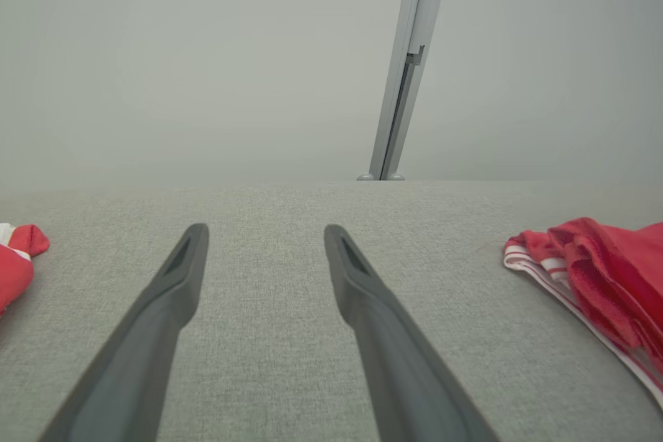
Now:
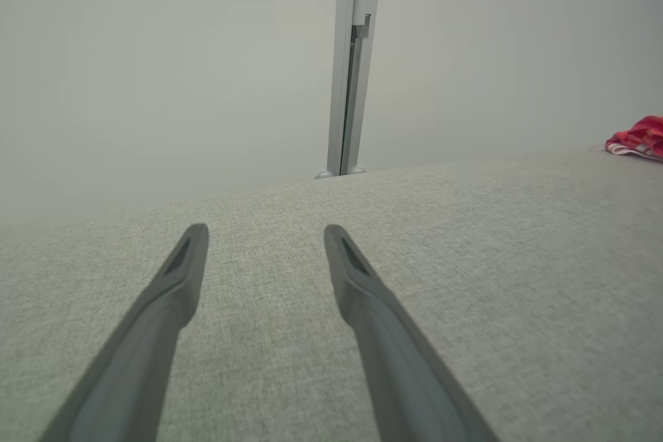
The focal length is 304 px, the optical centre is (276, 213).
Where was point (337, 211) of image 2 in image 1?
[361, 204]
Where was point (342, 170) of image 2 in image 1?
[382, 175]
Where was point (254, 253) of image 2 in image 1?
[305, 220]
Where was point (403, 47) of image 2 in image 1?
[451, 74]
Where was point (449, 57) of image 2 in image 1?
[494, 86]
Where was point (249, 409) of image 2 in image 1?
[298, 283]
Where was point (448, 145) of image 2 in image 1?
[485, 164]
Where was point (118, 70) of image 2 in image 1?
[214, 76]
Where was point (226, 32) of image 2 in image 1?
[301, 53]
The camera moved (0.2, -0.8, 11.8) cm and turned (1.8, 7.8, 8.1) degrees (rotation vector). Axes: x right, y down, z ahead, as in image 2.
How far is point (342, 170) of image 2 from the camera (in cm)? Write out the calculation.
Same point in image 1: (382, 175)
Lens distortion: small
Corrected for the turn = (382, 175) rotated by (-1.8, -7.8, -8.1) degrees = (332, 175)
Parallax in x = 332 - 342 = -10 px
Pixels from centre = 332 - 276 = 56 px
Depth = (focal length * move right - pixels from centre * move ahead) / parallax = (304 * 0.2 - 56 * 11.8) / (-10) = (60.8 - 660.8) / (-10) = -600 / (-10) = 60.0 cm
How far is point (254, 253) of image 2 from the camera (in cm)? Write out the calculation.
Same point in image 1: (305, 220)
Lens distortion: small
Corrected for the turn = (305, 220) rotated by (-1.8, -7.8, -8.1) degrees = (265, 228)
Parallax in y = 228 - 253 = -25 px
Pixels from centre = 228 - 213 = 15 px
Depth = (focal length * move down - pixels from centre * move ahead) / parallax = (304 * (-0.8) - 15 * 11.8) / (-25) = (-243.2 - 177) / (-25) = -420.2 / (-25) = 16.8 cm
